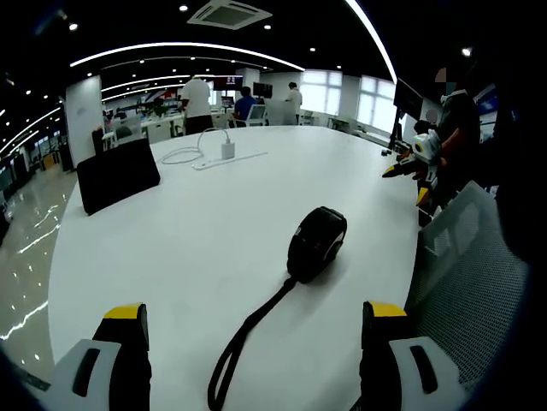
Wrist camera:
What is the depth value of the spot at pixel x=296, y=164?
a. 588 millimetres
b. 269 millimetres
Answer: a
Distance of the tape measure seen at x=316, y=241 from the lens?
a. 87 millimetres
b. 188 millimetres
Answer: b
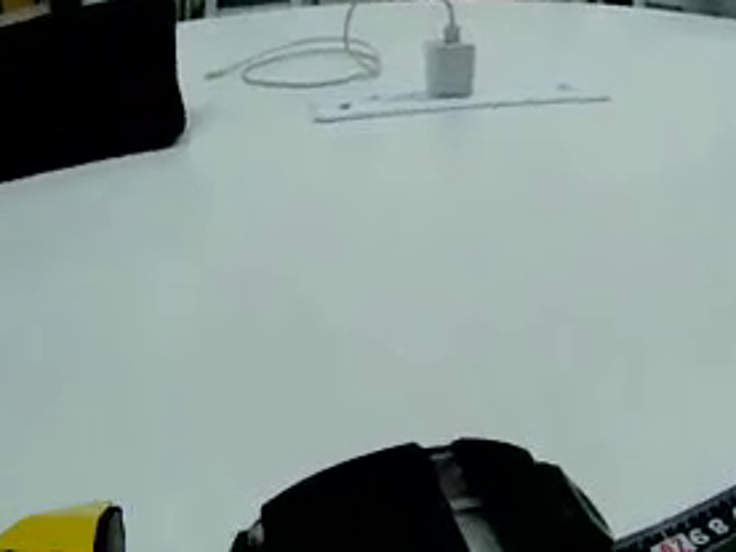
What is the depth value of the spot at pixel x=644, y=188?
a. 749 millimetres
b. 363 millimetres
Answer: b
Distance of the spot at pixel x=204, y=142 from the lens?
a. 450 millimetres
b. 679 millimetres
Answer: a
